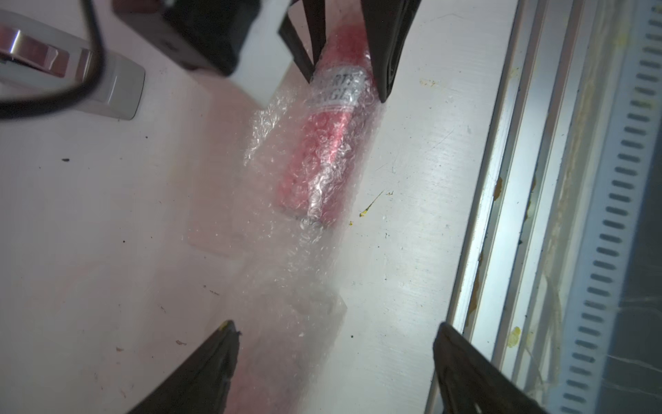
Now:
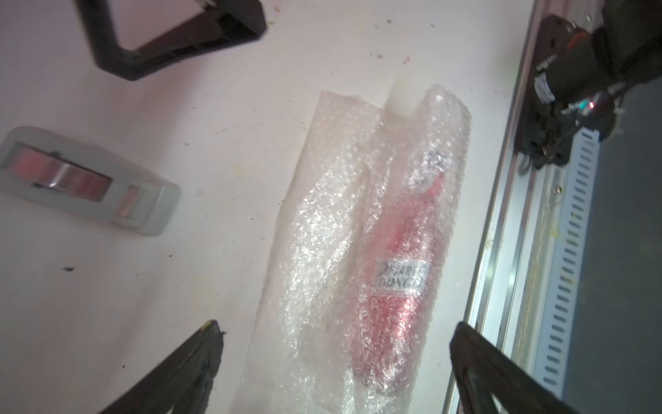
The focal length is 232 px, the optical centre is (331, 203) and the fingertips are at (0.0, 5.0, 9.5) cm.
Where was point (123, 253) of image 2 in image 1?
[108, 138]
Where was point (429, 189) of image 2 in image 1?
out of view
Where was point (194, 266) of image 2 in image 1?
[169, 144]
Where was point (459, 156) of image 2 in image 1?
out of view
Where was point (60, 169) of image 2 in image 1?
[15, 35]
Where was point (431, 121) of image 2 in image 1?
out of view
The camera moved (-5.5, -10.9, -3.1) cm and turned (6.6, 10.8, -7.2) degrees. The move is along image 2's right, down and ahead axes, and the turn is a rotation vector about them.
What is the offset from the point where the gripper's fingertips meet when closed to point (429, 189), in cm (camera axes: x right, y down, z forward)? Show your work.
Match in image 1: out of view, so can't triangulate
Estimated depth: about 21.4 cm
Right of the camera = (x - centre x) * depth / focal length = (429 - 331) * 21.4 / 232 = 9.0 cm
Down from the camera = (y - centre y) * depth / focal length = (189 - 203) * 21.4 / 232 = -1.3 cm
From the fingertips = (right, down, depth) - fingertips = (9.0, -1.3, 21.4) - (0.0, 5.0, 9.5) = (9.0, -6.3, 11.9) cm
Between the fingers? no
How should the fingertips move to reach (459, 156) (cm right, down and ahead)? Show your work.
Match in image 1: out of view, so can't triangulate
Estimated depth: about 22.2 cm
Right of the camera: about 12.3 cm
Down from the camera: about -4.3 cm
From the fingertips = (right, down, depth) - fingertips = (12.3, -4.3, 22.2) - (0.0, 5.0, 9.5) = (12.3, -9.3, 12.7) cm
Between the fingers? no
